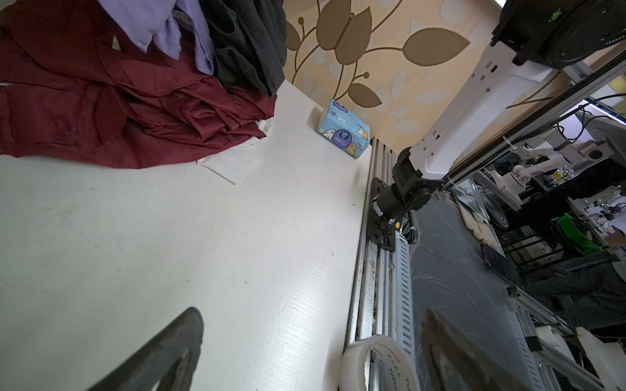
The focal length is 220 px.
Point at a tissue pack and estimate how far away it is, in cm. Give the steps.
Pixel: (342, 126)
Endpoints: (322, 113), (367, 146)
Size in pixels = sqrt((367 - 322)^2 + (146 - 113)^2) = 56 px
Physical size: about 13.8 cm
Depth = focal length * physical size / size in pixels = 220 * 13.8 / 56 = 54.2 cm
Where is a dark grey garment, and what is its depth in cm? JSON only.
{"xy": [246, 23], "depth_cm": 30.6}
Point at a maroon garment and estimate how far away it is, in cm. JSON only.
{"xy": [127, 108], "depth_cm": 29.0}
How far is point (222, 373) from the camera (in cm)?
22.6
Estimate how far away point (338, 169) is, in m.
0.526
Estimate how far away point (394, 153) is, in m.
0.740
